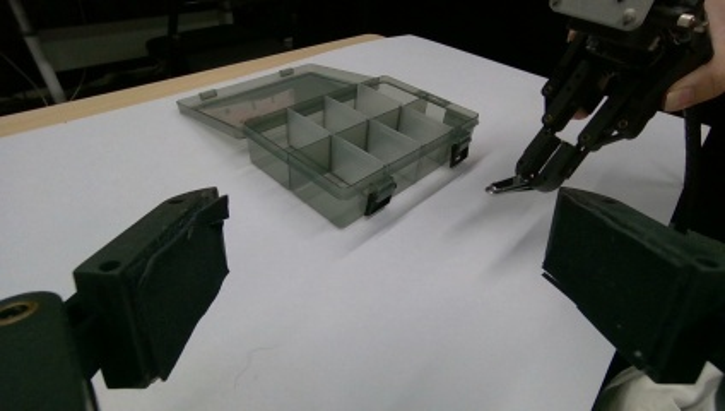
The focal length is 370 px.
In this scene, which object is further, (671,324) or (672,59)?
(672,59)

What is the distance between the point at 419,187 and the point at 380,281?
0.393 ft

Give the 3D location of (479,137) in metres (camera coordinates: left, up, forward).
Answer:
(-0.135, 0.079, 0.430)

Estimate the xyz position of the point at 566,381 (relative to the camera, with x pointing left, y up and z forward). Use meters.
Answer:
(-0.118, -0.101, 0.213)

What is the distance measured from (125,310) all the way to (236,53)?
4.196 feet

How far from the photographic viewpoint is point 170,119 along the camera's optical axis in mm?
404

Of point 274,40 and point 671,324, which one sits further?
point 274,40

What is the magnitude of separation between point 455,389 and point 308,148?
20.8 centimetres

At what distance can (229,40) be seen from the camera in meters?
1.200

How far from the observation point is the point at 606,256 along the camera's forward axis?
8.0cm

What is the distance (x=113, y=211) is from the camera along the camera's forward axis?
0.945ft

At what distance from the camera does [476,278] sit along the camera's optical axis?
26.7 cm

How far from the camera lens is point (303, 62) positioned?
1.873 ft

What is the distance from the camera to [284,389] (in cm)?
19.7

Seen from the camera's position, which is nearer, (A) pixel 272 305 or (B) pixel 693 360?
(B) pixel 693 360

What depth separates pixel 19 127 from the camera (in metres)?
0.380

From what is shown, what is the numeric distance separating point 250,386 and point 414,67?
0.527 metres

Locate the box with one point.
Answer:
(359, 142)
